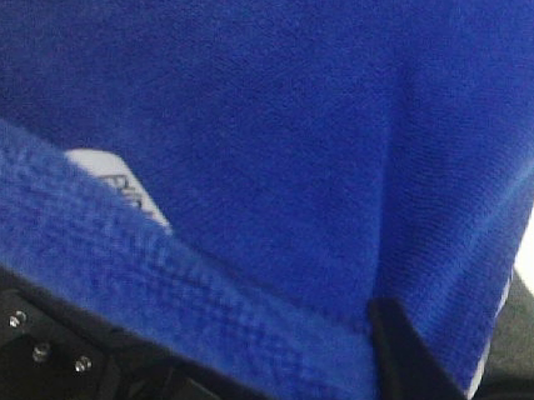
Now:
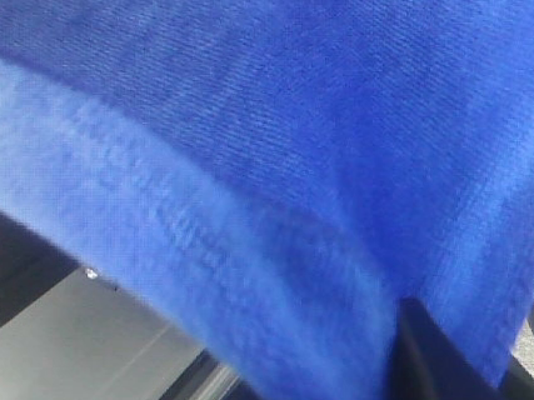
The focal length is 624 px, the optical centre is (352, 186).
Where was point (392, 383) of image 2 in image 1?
on the gripper
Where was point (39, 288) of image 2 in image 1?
out of view
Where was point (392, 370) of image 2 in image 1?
on the gripper
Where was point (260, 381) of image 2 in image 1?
on the gripper
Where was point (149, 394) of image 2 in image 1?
out of view
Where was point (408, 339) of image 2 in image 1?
on the gripper
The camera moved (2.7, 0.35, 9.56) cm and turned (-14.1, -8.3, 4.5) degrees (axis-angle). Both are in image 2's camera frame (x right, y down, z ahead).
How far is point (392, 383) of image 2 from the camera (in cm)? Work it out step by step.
In image 1: it moves with the camera, so can't triangulate
Depth ≈ 9.6 cm
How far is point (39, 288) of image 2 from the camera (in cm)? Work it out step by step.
In image 1: out of view, so can't triangulate
Depth ≈ 28.8 cm
